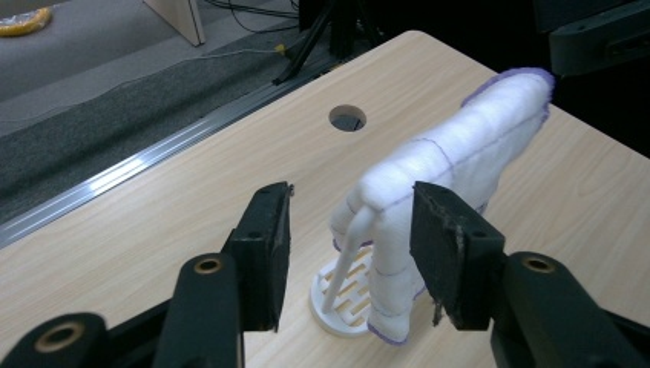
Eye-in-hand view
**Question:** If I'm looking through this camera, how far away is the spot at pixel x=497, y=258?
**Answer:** 2.7in

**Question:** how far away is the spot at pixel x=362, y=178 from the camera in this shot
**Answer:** 5.4in

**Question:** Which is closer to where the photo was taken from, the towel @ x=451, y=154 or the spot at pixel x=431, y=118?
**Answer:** the towel @ x=451, y=154

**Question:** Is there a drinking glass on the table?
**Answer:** No, there is no drinking glass on the table.

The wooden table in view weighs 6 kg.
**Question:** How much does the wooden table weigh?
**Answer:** 6 kg

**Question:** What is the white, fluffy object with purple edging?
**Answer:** It is a white cloth, which looks like a towel, with purple edging.

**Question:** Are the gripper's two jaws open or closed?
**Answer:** The gripper's jaws are open, with a gap between them.

